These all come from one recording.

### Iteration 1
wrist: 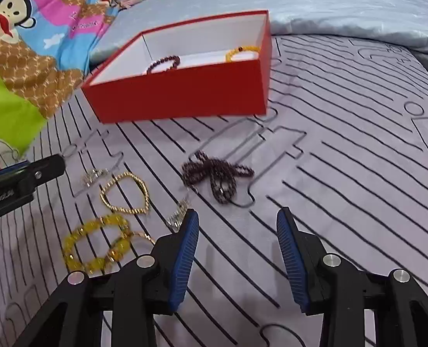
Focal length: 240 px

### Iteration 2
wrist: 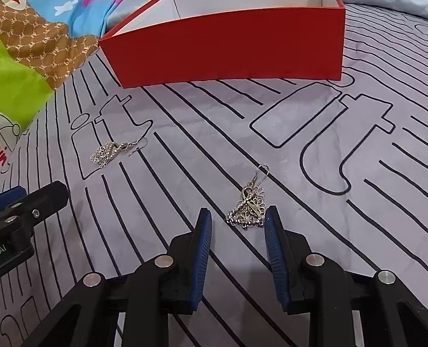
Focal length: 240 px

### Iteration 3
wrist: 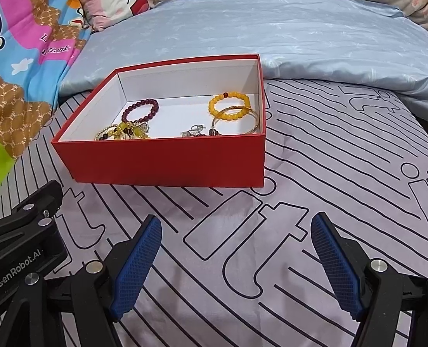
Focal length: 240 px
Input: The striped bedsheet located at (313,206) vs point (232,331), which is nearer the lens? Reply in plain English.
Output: In this photo, of the striped bedsheet located at (313,206) and point (232,331), the one closer to the camera is point (232,331).
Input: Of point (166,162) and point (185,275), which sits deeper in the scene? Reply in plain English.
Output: From the camera's viewpoint, the farther of point (166,162) and point (185,275) is point (166,162).
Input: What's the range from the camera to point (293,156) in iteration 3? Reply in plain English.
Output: The estimated depth of point (293,156) in iteration 3 from the camera is 9.9 inches.
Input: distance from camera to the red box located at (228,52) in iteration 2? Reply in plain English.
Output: The distance from the camera to the red box located at (228,52) in iteration 2 is 7.1 inches.
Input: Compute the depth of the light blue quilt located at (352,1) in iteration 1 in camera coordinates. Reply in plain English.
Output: From the lens, the light blue quilt located at (352,1) in iteration 1 is about 15.1 inches away.
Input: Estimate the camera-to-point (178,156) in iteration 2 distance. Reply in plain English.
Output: Point (178,156) in iteration 2 is at a depth of 6.7 inches.
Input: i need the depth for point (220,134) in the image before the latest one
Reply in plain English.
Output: Point (220,134) in the image before the latest one has a depth from the camera of 6.7 inches.
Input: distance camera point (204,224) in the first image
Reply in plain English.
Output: From the lens, point (204,224) in the first image is about 7.5 inches away.
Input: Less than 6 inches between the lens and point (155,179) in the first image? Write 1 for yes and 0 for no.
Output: 0
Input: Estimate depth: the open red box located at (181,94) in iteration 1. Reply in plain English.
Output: The camera sees the open red box located at (181,94) in iteration 1 at a depth of 9.6 inches.
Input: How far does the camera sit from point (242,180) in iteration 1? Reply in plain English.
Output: From where the picture was taken, point (242,180) in iteration 1 is about 8.1 inches away.
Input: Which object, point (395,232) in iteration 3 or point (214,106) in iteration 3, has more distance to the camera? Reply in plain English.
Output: Between point (395,232) in iteration 3 and point (214,106) in iteration 3, the more distant from the lens is point (214,106) in iteration 3.
